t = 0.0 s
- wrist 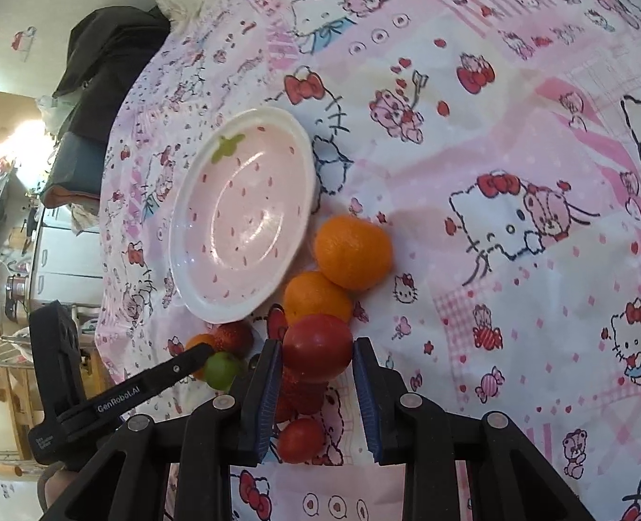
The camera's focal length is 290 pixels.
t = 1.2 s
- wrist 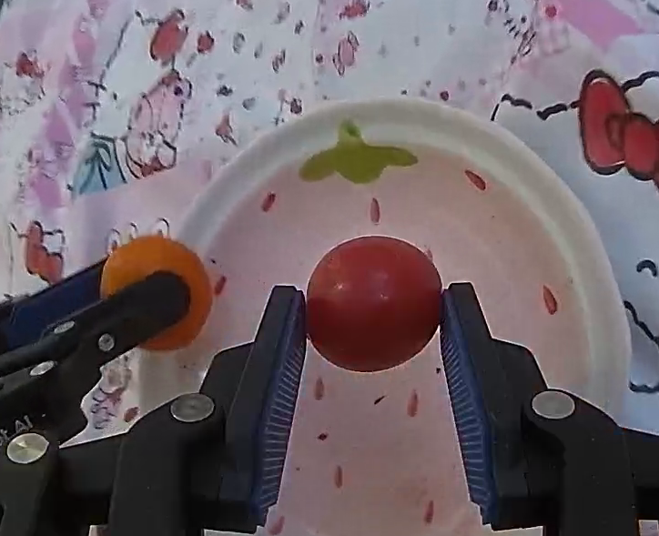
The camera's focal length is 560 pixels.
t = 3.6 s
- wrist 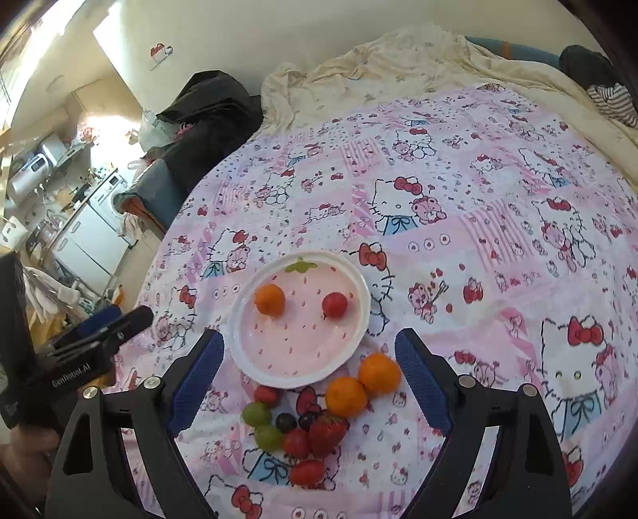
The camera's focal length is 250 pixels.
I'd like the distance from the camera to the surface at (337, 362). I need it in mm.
248 millimetres
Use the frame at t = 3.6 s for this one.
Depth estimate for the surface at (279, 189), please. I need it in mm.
532 millimetres
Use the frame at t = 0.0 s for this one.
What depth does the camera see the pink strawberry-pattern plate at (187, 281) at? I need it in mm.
274 millimetres
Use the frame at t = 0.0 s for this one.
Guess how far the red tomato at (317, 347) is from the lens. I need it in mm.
115 millimetres
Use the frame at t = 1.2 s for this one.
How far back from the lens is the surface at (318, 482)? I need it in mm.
213 millimetres
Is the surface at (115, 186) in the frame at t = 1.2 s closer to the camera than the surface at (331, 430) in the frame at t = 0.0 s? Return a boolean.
false
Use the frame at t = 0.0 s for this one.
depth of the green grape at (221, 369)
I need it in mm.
200 millimetres
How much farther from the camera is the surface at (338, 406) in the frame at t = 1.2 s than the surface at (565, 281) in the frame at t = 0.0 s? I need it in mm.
120 millimetres
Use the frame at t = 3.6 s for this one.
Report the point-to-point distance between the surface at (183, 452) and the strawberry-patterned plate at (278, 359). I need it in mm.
195 millimetres
